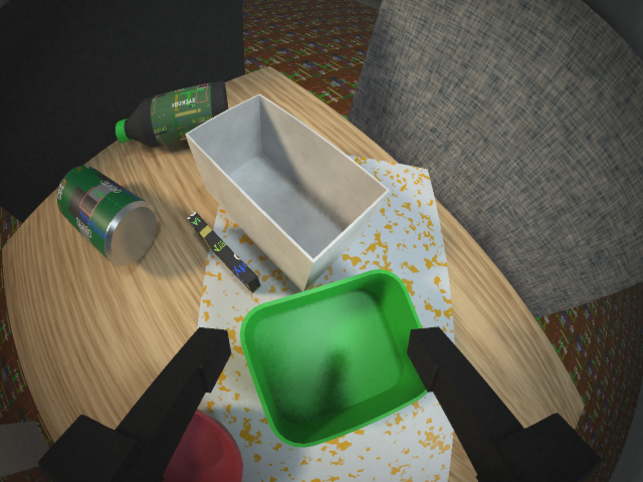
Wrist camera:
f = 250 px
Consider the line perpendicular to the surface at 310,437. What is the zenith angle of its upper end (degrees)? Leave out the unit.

89

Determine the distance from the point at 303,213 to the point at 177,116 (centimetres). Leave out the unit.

18.2

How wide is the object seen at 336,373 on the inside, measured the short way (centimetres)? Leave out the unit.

9.9

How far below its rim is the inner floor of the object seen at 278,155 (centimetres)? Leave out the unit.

8.2

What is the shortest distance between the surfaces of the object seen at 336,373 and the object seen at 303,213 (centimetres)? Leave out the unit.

0.9

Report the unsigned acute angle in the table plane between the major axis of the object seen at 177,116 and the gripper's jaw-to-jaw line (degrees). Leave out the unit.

14

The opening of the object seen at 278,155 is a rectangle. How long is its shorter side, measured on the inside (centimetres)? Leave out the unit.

7.7

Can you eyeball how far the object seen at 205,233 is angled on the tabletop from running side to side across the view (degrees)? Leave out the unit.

41

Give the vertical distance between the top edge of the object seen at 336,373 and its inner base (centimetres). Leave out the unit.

5.0

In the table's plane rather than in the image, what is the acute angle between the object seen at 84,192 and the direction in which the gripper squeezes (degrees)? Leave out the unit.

25

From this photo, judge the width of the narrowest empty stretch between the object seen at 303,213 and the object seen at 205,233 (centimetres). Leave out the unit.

2.3

